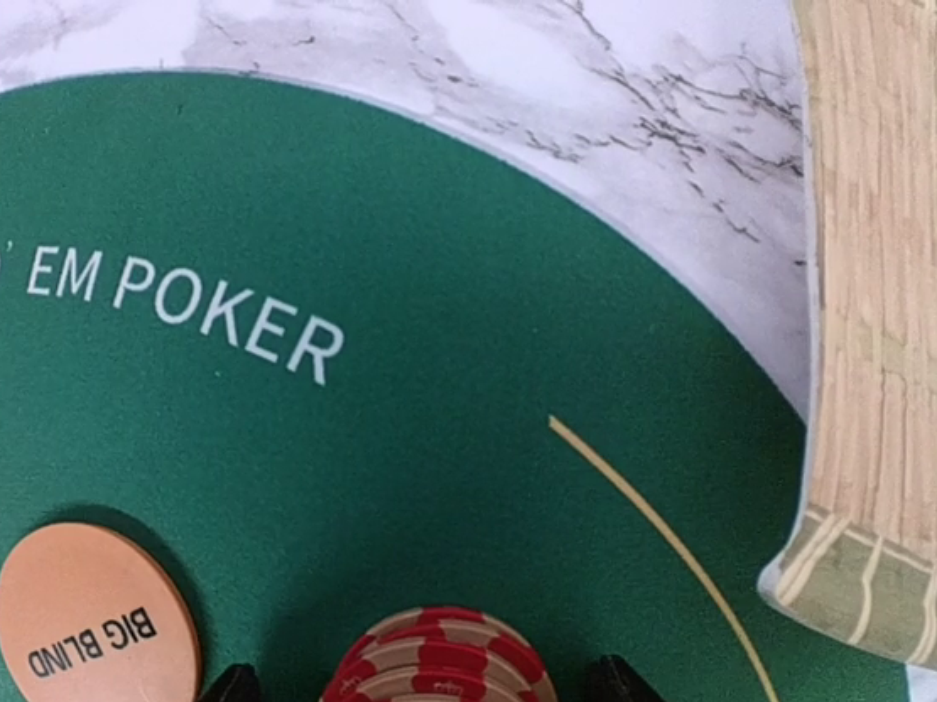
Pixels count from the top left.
Input: which way does the orange BIG BLIND button move in the image to get to the tan woven tray @ (x=890, y=338), up or down?
(a) down (b) up
Output: (b)
Input: In this photo, is the orange BIG BLIND button on the right or the left side of the gripper?
(a) right (b) left
Output: (b)
Input: The orange BIG BLIND button doesn't move. Which way, right or left, does the tan woven tray @ (x=890, y=338) need to travel in the image to reach it?
(a) left (b) right
Output: (a)
